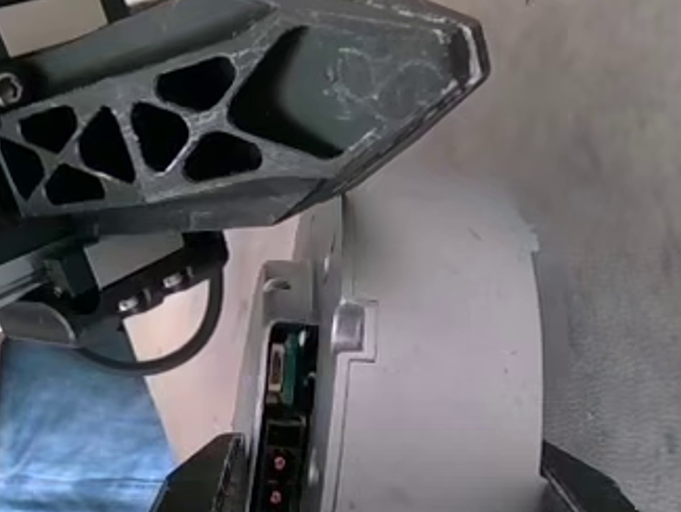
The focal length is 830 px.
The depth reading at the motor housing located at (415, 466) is 3.4 in.
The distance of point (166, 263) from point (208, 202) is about 1.6 in.
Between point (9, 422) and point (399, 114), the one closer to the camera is point (399, 114).
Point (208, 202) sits 3.6 in from the camera.
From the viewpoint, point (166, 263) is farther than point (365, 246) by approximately 1.3 in.
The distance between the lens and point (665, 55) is 4.9 in.
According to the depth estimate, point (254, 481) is 3.8 in from the camera.
